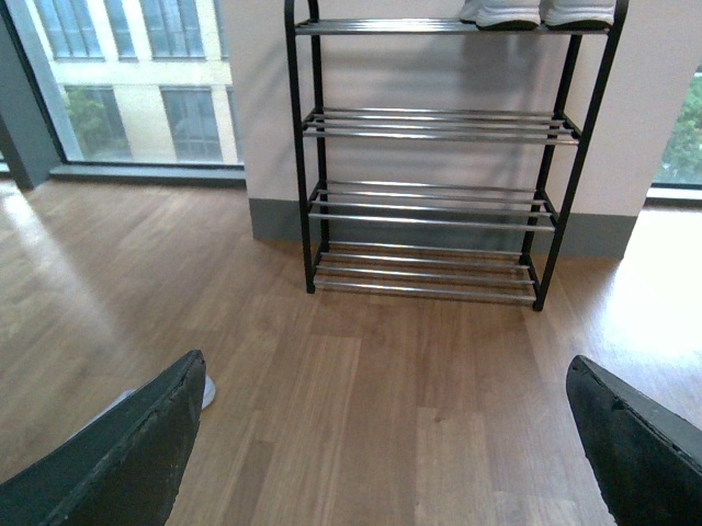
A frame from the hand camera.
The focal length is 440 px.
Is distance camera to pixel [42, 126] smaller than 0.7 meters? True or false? false
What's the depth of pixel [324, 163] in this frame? approximately 1.078 meters
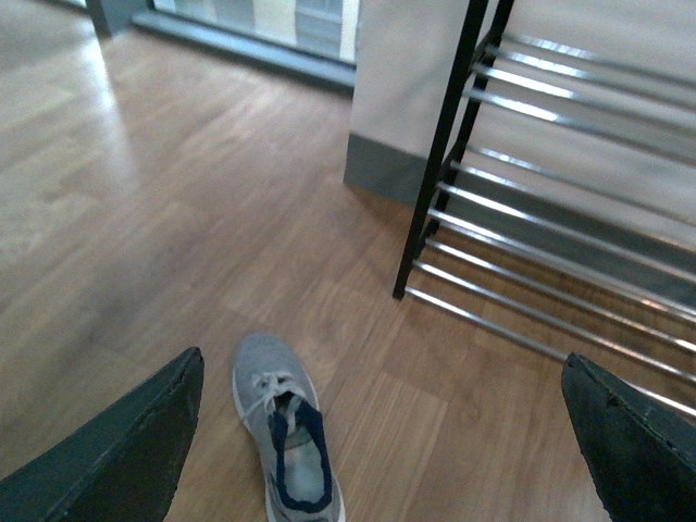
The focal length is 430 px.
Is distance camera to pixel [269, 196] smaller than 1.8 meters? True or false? true
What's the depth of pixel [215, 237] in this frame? approximately 0.732 meters
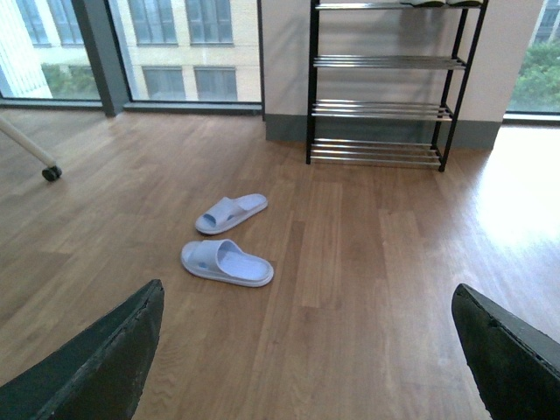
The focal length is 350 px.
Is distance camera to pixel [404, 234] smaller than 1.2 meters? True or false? true
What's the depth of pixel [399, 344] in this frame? approximately 0.667 meters
